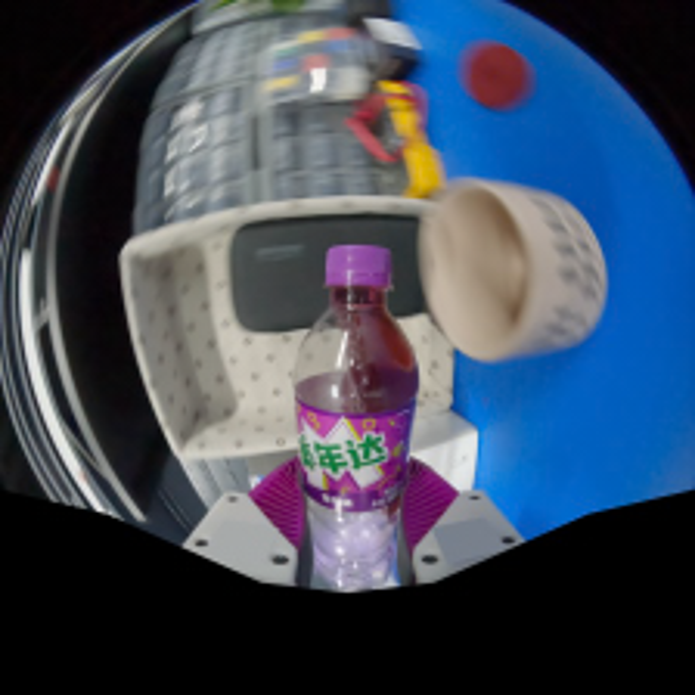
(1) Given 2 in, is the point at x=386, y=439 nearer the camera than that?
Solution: No
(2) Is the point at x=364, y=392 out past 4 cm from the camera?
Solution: Yes
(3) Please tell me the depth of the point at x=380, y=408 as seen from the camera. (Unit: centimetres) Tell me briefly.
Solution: The camera is separated from the point at x=380, y=408 by 9.4 cm.
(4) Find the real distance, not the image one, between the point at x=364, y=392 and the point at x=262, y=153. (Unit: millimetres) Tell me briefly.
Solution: The point at x=364, y=392 and the point at x=262, y=153 are 345 mm apart.
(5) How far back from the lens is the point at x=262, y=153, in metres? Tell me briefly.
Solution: Along the camera's viewing axis, the point at x=262, y=153 is 0.274 m out.
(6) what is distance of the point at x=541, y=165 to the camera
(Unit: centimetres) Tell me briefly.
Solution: The camera is separated from the point at x=541, y=165 by 11.9 cm.
